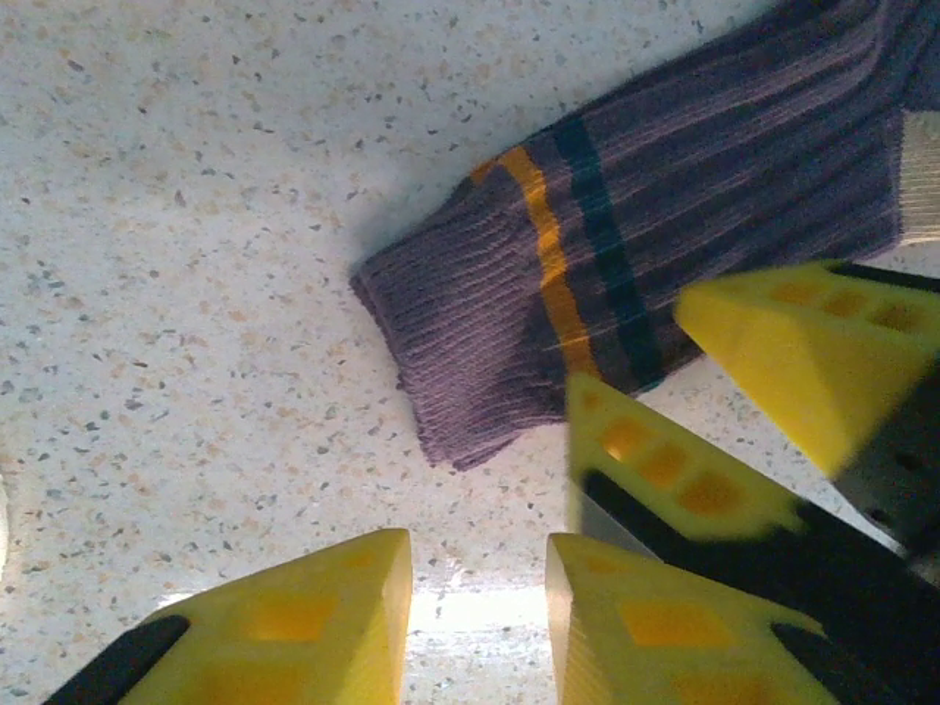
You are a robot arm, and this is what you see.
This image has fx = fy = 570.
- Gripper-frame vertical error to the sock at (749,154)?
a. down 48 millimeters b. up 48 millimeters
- b. up 48 millimeters
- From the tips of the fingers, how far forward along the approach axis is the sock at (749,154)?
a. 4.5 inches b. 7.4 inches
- a. 4.5 inches
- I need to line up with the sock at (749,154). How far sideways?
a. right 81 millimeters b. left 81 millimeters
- a. right 81 millimeters
